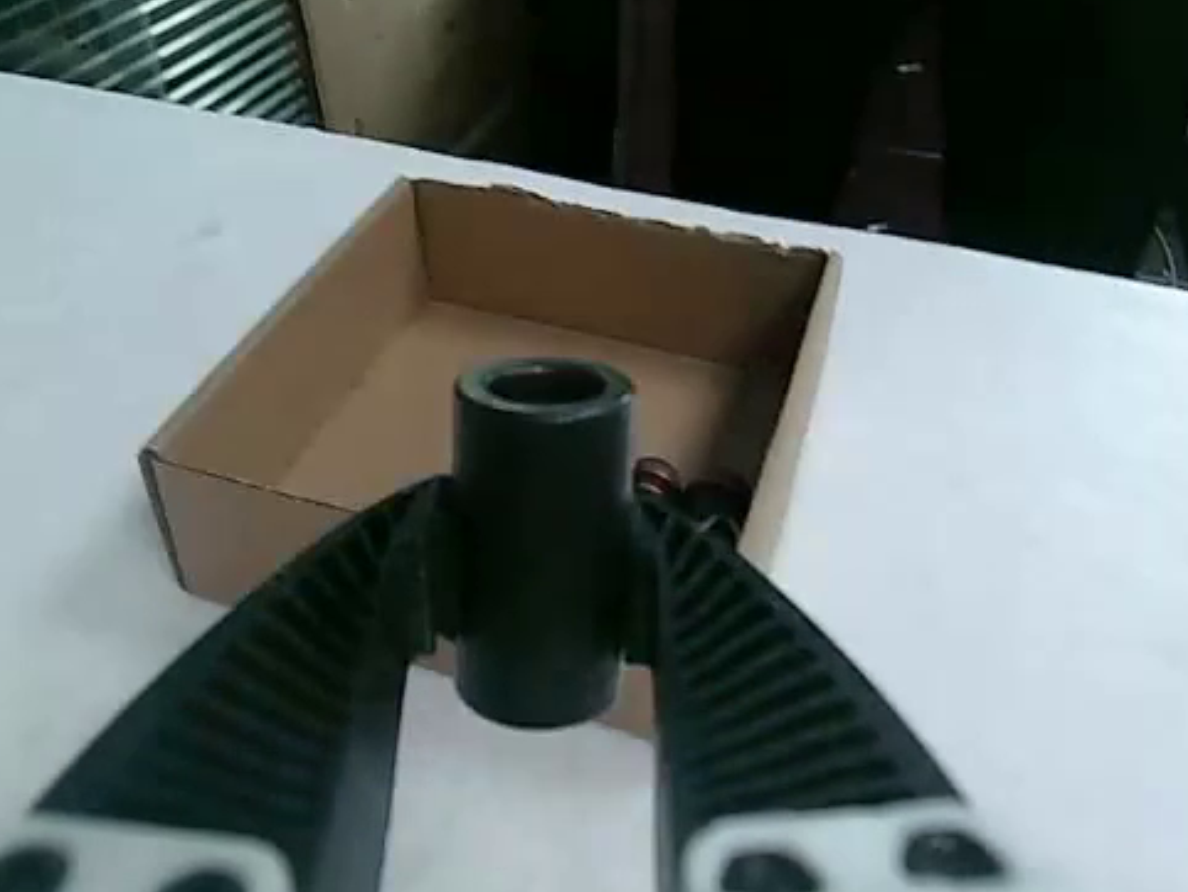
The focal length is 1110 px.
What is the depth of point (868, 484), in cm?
33.1
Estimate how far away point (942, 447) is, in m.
0.345
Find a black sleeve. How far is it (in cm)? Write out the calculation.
Position in the image: (543, 528)
Endpoints: (544, 729), (559, 357)
Size in the image = sqrt((559 - 544)^2 + (729 - 357)^2) = 372 px
Actual size: about 4.5 cm
Depth = focal length * actual size / size in the image = 1110 * 4.5 / 372 = 13.4 cm
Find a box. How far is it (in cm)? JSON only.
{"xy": [257, 427], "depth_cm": 32.6}
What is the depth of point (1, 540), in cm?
31.5
